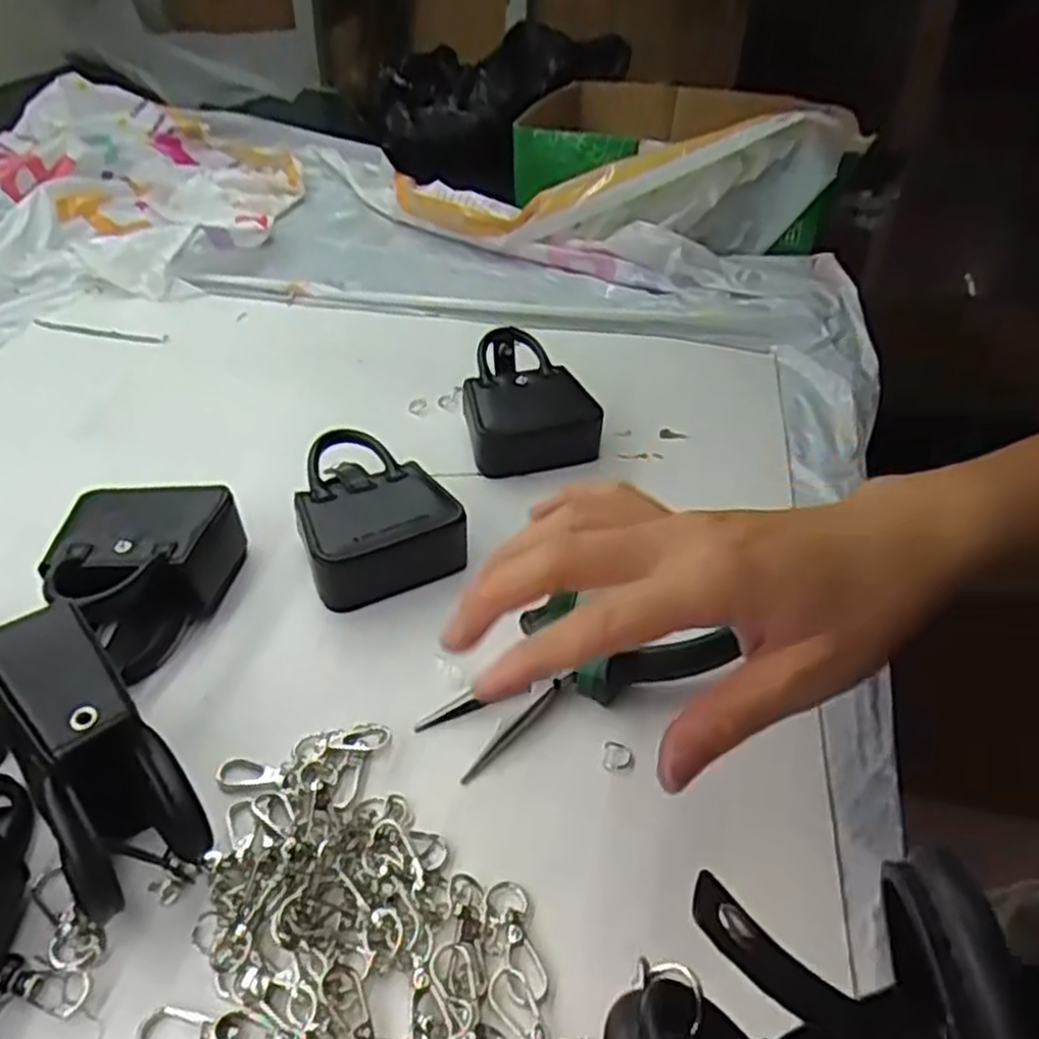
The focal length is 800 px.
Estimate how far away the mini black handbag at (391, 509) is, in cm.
41.8
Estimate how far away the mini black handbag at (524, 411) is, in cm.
49.7
